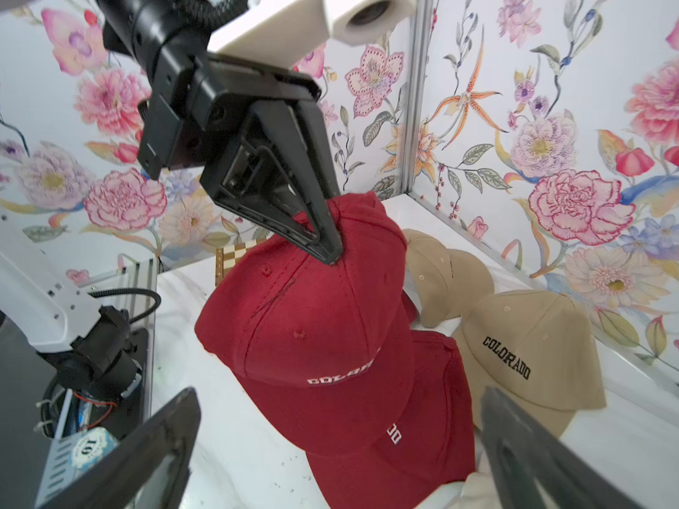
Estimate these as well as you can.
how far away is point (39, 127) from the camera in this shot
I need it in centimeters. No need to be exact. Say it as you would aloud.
fifty centimetres
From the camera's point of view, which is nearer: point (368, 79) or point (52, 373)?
point (52, 373)
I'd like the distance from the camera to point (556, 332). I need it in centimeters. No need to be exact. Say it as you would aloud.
forty centimetres
